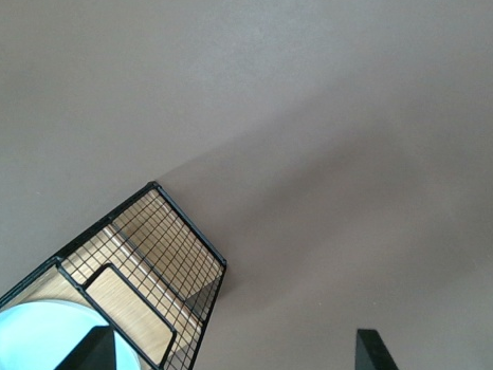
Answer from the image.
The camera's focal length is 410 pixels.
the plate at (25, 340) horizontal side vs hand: Left.
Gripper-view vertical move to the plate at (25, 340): Down.
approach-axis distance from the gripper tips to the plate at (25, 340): 0.262 m.
